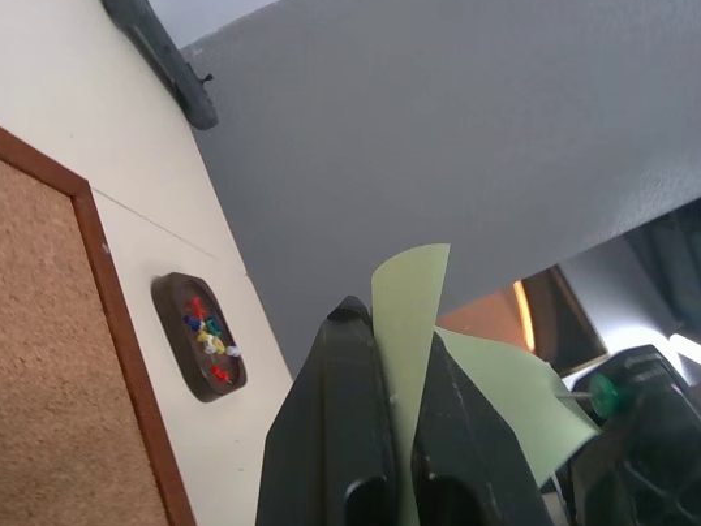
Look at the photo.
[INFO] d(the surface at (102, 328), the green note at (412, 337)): 19.3 cm
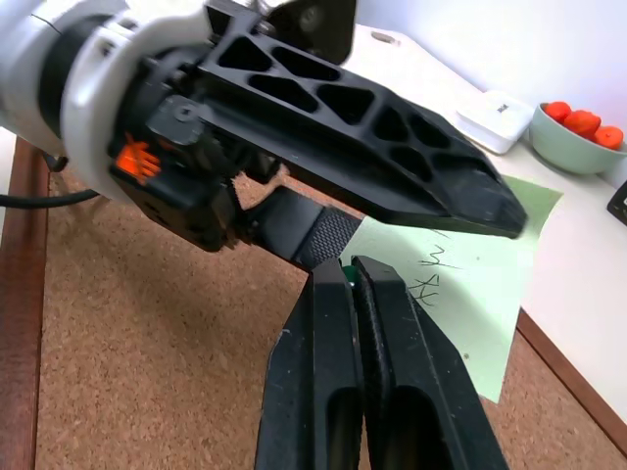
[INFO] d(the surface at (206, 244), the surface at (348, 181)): 5.5 cm
